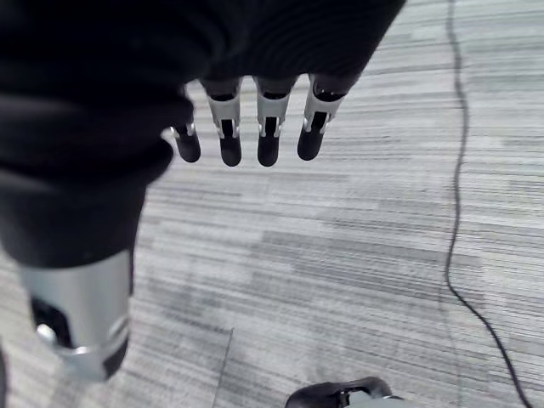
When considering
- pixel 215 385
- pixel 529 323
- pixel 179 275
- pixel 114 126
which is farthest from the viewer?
pixel 179 275

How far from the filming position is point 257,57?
3.06 inches

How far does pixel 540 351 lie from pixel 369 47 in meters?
0.504

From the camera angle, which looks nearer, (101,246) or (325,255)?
(101,246)

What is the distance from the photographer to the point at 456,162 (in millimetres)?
507

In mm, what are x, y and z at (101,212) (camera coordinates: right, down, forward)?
(-57, -3, 92)

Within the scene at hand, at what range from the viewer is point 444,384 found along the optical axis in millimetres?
382

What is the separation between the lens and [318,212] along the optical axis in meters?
0.558

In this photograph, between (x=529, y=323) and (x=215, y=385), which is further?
(x=215, y=385)

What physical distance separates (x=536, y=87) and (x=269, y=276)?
0.649 metres

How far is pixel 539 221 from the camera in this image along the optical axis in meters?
0.425

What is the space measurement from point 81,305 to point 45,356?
0.749 meters

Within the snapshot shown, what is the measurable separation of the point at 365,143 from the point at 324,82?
1.765 ft

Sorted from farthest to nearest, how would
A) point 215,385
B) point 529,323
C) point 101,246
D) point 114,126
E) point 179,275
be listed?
point 179,275 → point 215,385 → point 529,323 → point 101,246 → point 114,126

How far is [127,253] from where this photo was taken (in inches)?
4.52

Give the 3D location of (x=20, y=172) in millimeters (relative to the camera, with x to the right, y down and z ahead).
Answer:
(-70, -14, 76)

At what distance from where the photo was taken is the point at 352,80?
9.8cm

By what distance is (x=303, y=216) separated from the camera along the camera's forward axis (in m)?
0.566

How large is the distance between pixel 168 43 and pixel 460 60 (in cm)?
77.2

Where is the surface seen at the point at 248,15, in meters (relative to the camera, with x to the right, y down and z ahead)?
(-0.004, -0.050, 0.066)

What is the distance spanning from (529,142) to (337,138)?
1.140 feet

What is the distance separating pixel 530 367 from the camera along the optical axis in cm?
35.8

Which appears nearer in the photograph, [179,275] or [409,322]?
[409,322]
